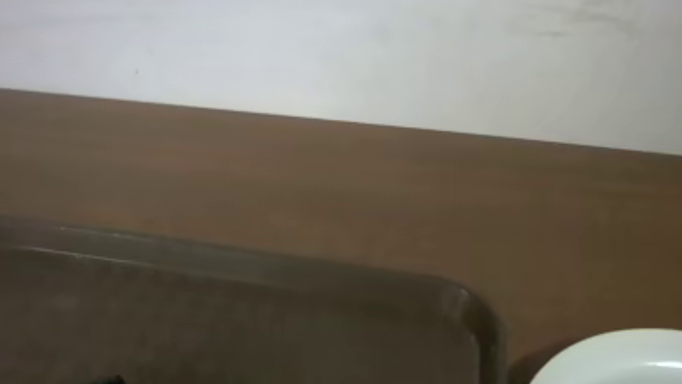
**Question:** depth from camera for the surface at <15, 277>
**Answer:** 39.4cm

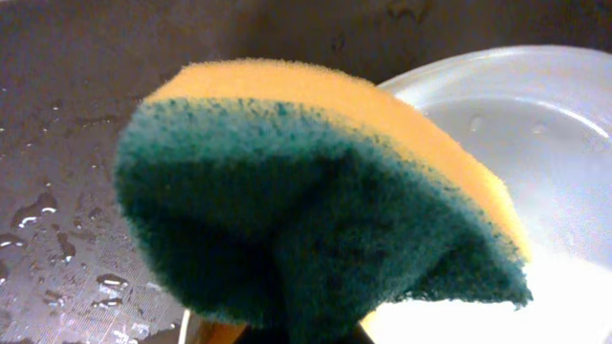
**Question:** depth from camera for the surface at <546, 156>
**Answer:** 10.4cm

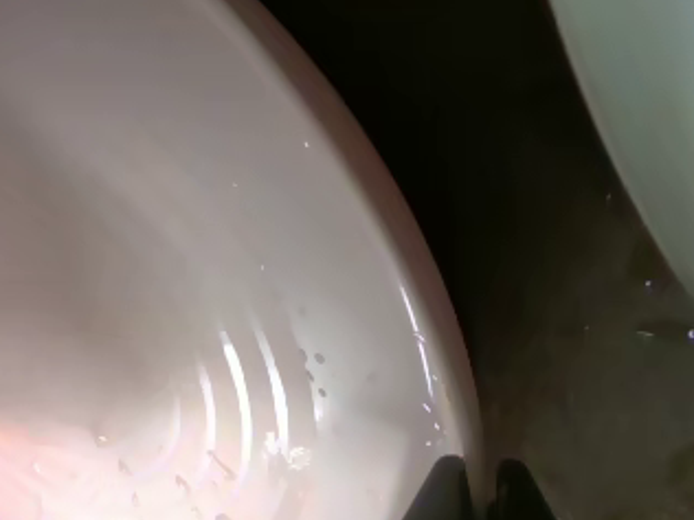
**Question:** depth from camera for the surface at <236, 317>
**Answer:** 11.7cm

